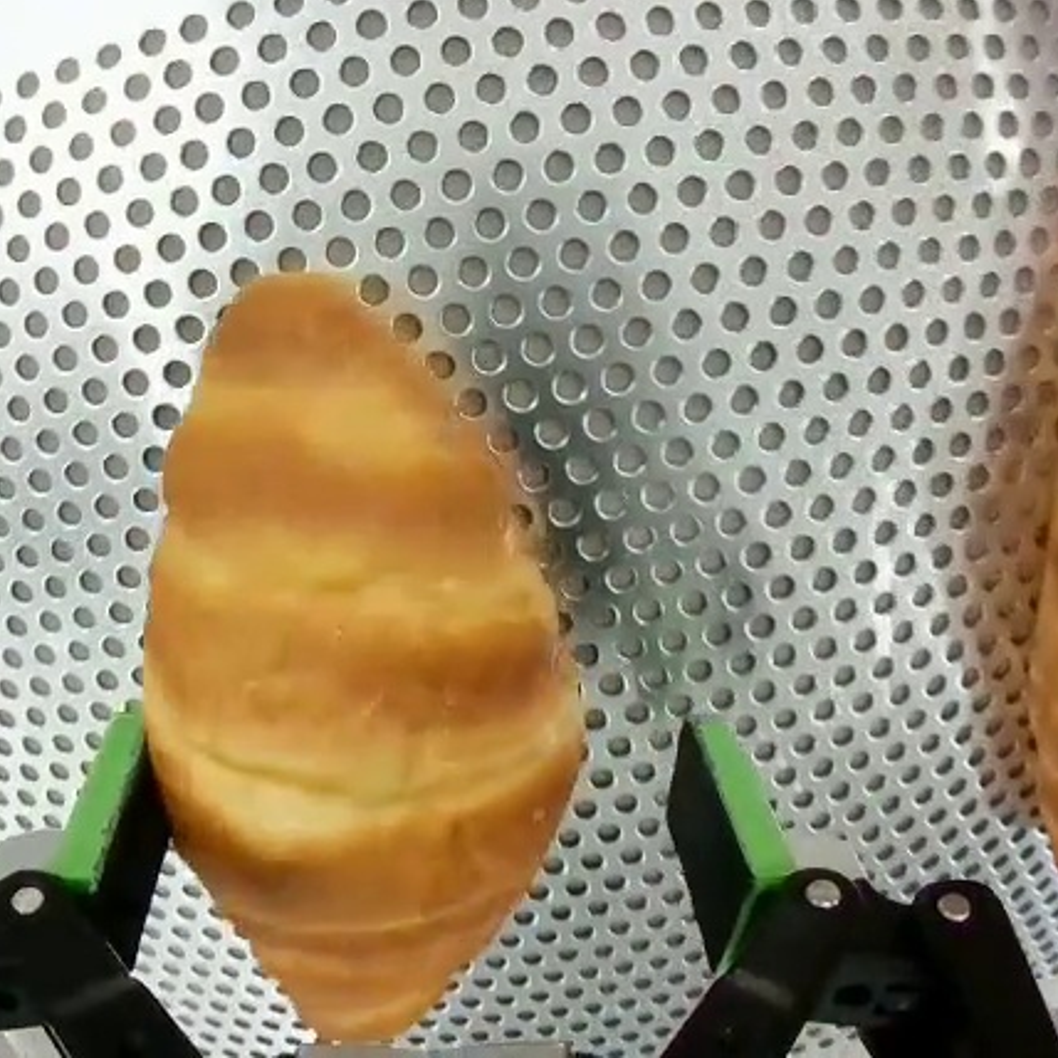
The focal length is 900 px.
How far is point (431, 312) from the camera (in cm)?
14.2
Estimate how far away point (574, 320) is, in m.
0.140
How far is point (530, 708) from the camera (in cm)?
12.1
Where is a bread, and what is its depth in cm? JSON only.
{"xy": [367, 718], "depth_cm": 11.2}
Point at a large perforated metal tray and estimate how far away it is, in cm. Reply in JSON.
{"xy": [725, 174], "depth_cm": 13.1}
